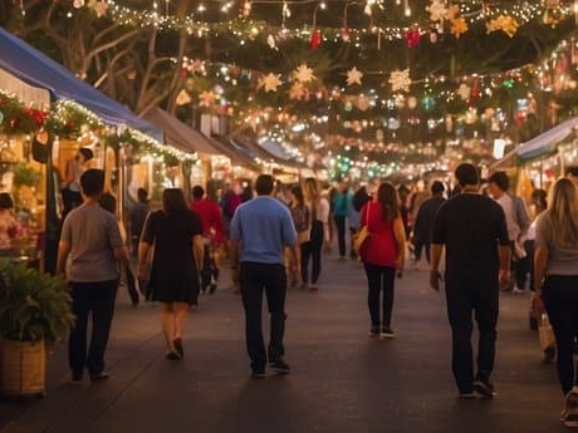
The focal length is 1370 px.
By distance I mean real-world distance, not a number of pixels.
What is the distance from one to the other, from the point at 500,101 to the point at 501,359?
3078cm

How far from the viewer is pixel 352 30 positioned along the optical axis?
85.3ft

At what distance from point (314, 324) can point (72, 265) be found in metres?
6.29

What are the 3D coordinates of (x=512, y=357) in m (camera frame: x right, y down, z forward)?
(2.31, 1.45, 14.39)

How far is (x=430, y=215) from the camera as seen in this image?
64.3ft

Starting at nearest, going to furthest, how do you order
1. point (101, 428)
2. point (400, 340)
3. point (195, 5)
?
point (101, 428), point (400, 340), point (195, 5)

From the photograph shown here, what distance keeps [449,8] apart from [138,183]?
10.1 meters

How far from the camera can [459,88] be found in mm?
40317

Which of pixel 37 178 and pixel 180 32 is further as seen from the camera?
pixel 180 32

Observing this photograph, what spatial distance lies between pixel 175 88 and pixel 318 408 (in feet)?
93.7

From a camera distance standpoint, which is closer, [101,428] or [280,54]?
[101,428]

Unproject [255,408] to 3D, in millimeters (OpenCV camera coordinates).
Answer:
(-260, 1486, 10707)

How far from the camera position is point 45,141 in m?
15.6

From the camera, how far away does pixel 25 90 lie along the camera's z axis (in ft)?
37.3

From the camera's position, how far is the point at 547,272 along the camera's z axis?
33.9 ft

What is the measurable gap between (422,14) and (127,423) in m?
37.1

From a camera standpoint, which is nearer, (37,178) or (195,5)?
(37,178)

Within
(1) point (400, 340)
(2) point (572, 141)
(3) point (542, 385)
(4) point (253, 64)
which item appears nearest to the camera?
(3) point (542, 385)

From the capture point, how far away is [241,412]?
10517 mm

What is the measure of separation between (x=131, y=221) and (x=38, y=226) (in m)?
4.59

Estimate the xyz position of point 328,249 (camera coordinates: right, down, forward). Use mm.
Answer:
(1156, 950, 40384)

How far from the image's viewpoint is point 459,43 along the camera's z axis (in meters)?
43.3

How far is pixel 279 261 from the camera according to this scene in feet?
41.4
